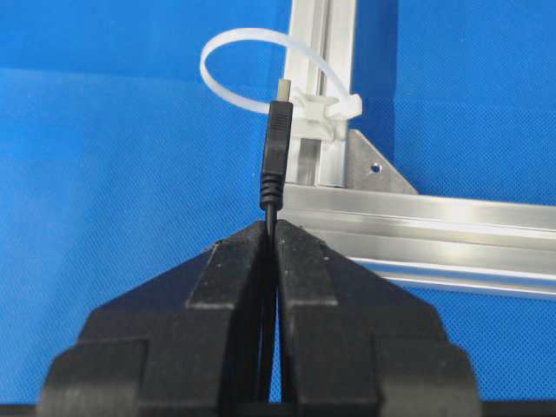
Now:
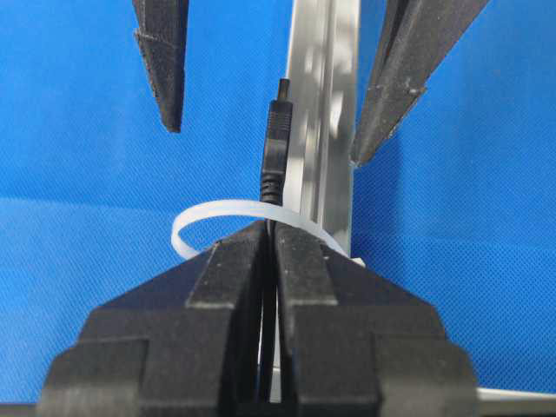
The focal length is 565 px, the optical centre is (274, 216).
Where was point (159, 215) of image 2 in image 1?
[189, 85]
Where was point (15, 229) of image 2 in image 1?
[68, 97]
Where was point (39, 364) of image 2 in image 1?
[91, 199]
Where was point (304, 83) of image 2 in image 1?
out of view
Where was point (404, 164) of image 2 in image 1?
[402, 43]
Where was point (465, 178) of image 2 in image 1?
[455, 53]
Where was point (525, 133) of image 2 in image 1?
[510, 16]
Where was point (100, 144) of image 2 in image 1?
[138, 29]
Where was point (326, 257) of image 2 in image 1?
on the gripper
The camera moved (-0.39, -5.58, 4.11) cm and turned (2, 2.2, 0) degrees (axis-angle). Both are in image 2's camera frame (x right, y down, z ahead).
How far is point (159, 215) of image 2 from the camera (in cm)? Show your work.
Same point in image 1: (189, 85)
Lens distortion: small
With the camera's turn undone = (189, 85) rotated by (-2, -2.2, 0) degrees = (167, 105)
Shift in y = 105 − 215 = -110 px
Pixels from centre = 105 − 216 = -111 px
Depth = (focal length × move down − pixels from centre × move ahead) / shift = (565 × (-5.58) − (-111) × 4.11) / (-110) = (-3152.7 − (-456.21)) / (-110) = -2696.49 / (-110) = 24.5 cm
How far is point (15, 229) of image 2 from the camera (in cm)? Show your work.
Same point in image 1: (68, 97)
Lens distortion: small
With the camera's turn undone = (68, 97) rotated by (-2, -2.2, 0) degrees = (45, 116)
Shift in y = 116 − 229 = -113 px
Pixels from centre = 116 − 216 = -100 px
Depth = (focal length × move down − pixels from centre × move ahead) / shift = (565 × (-5.58) − (-100) × 4.11) / (-113) = (-3152.7 − (-411)) / (-113) = -2741.7 / (-113) = 24.3 cm
